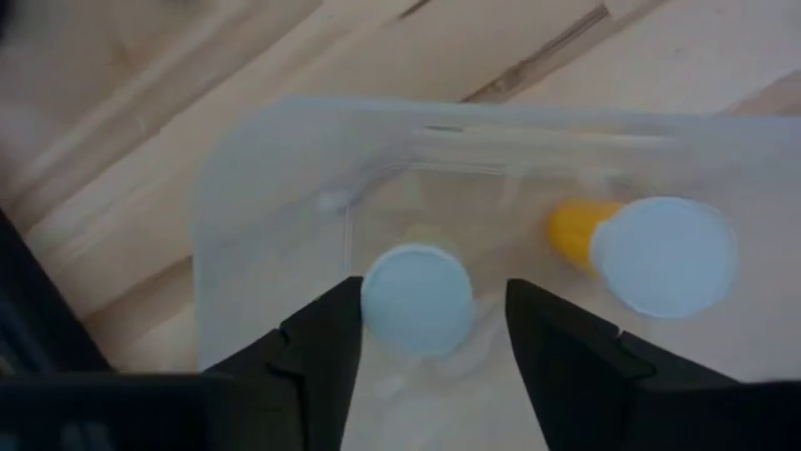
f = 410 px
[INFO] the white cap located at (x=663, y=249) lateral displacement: right 0.043 m
